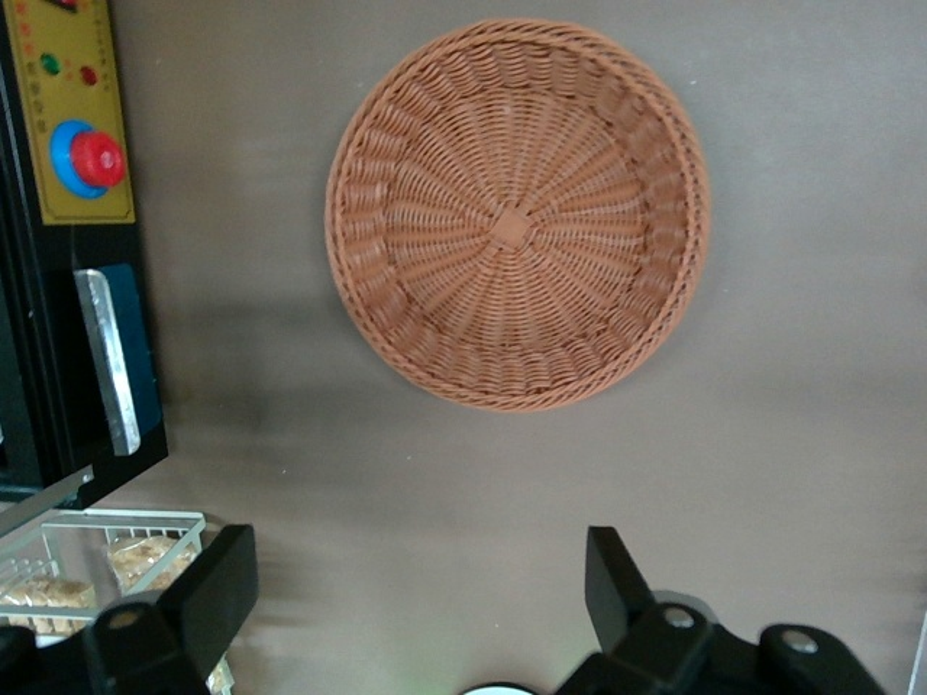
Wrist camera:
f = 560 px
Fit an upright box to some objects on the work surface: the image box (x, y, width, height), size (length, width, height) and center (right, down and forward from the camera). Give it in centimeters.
round wicker basket: [326, 20, 382, 391], [28.5, 28.0, 5.8], [3.8, -9.5, 45.6] cm

